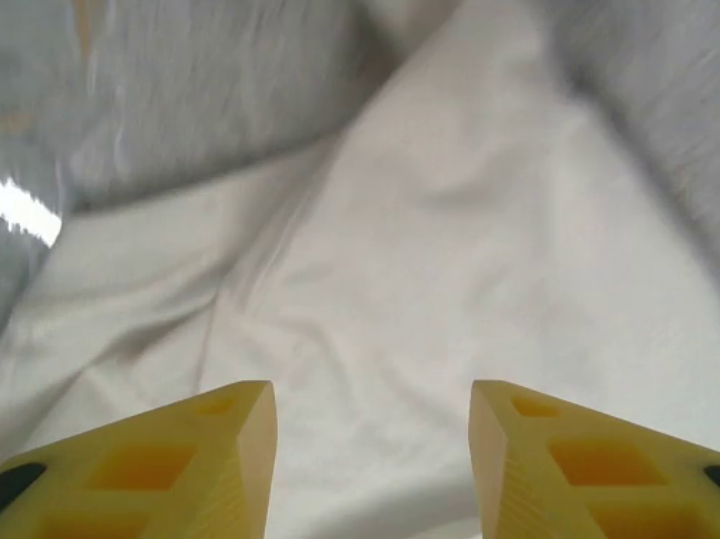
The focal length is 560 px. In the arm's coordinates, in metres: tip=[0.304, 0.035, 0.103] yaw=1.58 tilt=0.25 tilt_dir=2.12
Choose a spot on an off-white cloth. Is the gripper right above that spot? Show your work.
Off-white cloth: pixel (475, 235)
Where the gripper would land: (309, 222)
Gap right in the image ≈ 0.056 m
Gap up in the image ≈ -0.010 m
Image right, in the arm's axes = (cos(yaw), sin(yaw)) = (cos(1.58), sin(1.58)) = (-0.009, 1.000)
Image up, in the arm's axes = (-sin(yaw), cos(yaw)) = (-1.000, -0.009)
Move = gap right · image right + gap up · image up = 0.056 · (-0.009, 1.000) + (-0.010) · (-1.000, -0.009) = (0.009, 0.056) m
Goal = tip + move = (0.304, 0.035) + (0.009, 0.056) = (0.313, 0.091) m
Distance to move = √(0.009² + 0.056²) = 0.057 m
Lined up (within 0.02 m)? 0.057 ≥ 0.02, so no
